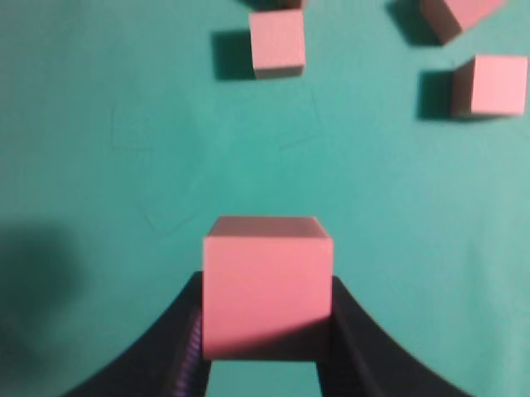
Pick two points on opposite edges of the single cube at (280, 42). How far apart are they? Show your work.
Physical span ≈ 3.0 cm
Edges: (250, 45), (304, 41)
Apparent span = √((304 - 250)² + (45 - 41)²) = 54 px
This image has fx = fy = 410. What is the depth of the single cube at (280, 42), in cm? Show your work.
Depth = focal length × physical span / apparent span = 410 × 3.0 / 54 = 22.8 cm
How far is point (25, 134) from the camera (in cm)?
26.5
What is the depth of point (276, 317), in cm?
9.5
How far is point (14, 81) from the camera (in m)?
0.27
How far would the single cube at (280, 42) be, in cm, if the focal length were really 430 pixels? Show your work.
Depth = focal length × physical span / apparent span = 430 × 3.0 / 54 = 23.9 cm
